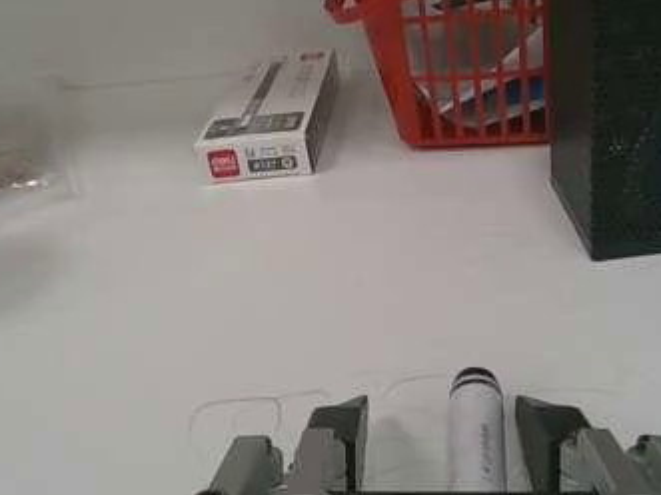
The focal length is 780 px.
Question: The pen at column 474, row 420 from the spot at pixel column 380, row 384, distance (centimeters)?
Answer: approx. 5 centimeters

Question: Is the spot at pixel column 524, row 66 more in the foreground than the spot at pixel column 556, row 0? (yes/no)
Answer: no

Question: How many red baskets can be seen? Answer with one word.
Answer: One

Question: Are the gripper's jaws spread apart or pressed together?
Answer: The jaws are spread apart.

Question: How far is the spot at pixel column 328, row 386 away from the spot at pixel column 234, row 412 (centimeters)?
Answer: approx. 3 centimeters

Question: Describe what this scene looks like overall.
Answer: The view looks across a plain white surface with a good deal of empty space in the middle. Toward the back are a white and grey printed carton, red plastic latticework and something dark and boxy. In the foreground, dark gripper parts are near a white cylinder with a black end.

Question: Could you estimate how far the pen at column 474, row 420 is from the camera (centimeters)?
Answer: approx. 21 centimeters

